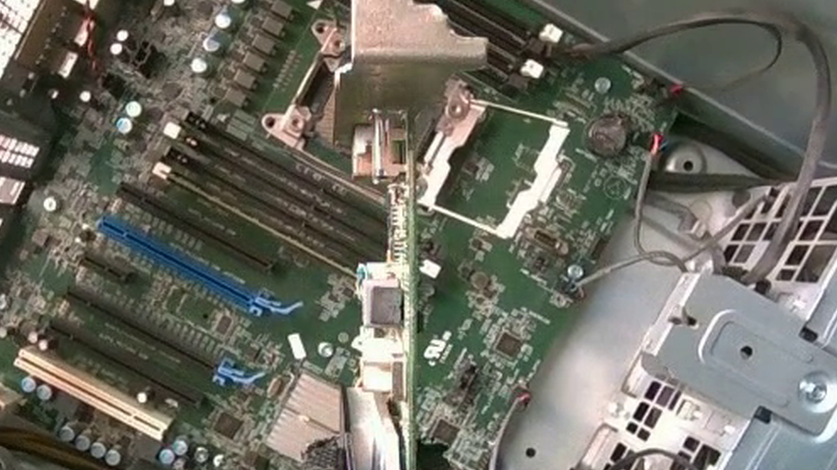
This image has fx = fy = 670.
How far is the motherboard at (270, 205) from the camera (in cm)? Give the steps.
True size ≈ 28.6 cm
Edges: (68, 109), (553, 340)
Apparent size = sqrt((553 - 68)^2 + (340 - 109)^2) = 537 px
Depth = focal length * true size / apparent size = 670 * 28.6 / 537 = 35.7 cm
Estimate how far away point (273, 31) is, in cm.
34.5
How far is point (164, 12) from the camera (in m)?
0.34
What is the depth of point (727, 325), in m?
0.28
